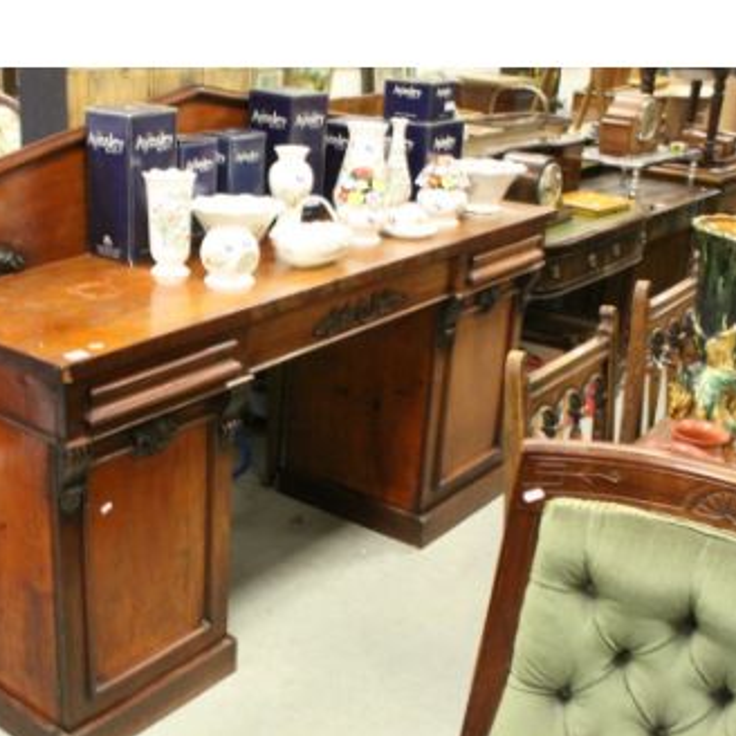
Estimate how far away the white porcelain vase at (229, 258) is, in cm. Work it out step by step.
Endpoints: (230, 225), (230, 292)
Physical size: about 12.7 cm
Apparent size = 292 - 225 = 67 px
Focal length: about 1040 px
Depth = focal length * physical size / apparent size = 1040 * 12.7 / 67 = 197.1 cm
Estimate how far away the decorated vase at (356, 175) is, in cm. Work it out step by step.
Endpoints: (361, 118), (357, 247)
Physical size: about 29.7 cm
Apparent size = sqrt((361 - 357)^2 + (247 - 118)^2) = 129 px
Depth = focal length * physical size / apparent size = 1040 * 29.7 / 129 = 239.4 cm
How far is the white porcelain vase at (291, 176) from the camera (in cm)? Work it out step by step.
Endpoints: (280, 144), (291, 211)
Physical size: about 14.6 cm
Apparent size = sqrt((291 - 280)^2 + (211 - 144)^2) = 68 px
Depth = focal length * physical size / apparent size = 1040 * 14.6 / 68 = 223.3 cm
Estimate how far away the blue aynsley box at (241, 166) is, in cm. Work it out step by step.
Endpoints: (241, 129), (241, 194)
Physical size: about 14.2 cm
Apparent size = 194 - 129 = 65 px
Depth = focal length * physical size / apparent size = 1040 * 14.2 / 65 = 227.2 cm
